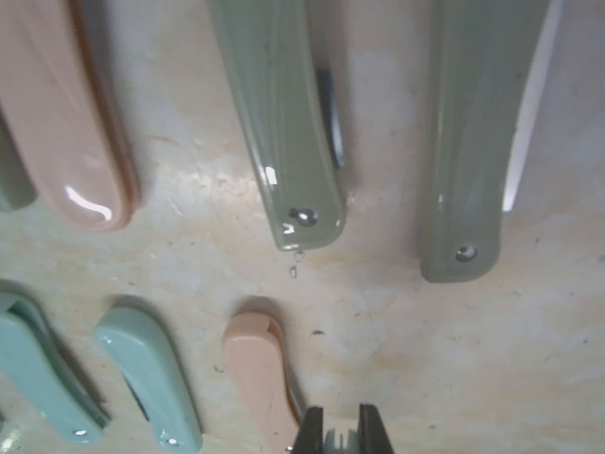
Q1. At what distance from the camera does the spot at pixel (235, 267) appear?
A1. 125 mm

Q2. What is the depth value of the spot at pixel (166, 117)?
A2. 95 mm

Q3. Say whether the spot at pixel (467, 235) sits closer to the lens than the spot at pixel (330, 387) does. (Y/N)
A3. Y

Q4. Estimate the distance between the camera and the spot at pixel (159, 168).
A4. 105 mm

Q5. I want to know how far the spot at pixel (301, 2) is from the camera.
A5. 69 mm

